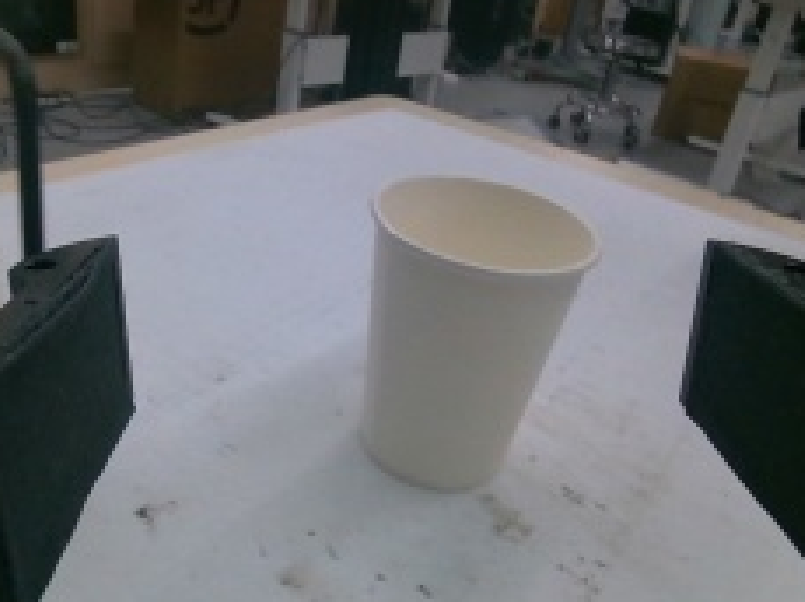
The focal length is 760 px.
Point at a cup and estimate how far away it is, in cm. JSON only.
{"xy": [474, 327], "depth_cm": 22.3}
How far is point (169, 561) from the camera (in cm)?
21.9
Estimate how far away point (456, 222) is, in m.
0.276
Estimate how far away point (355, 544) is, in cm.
23.4
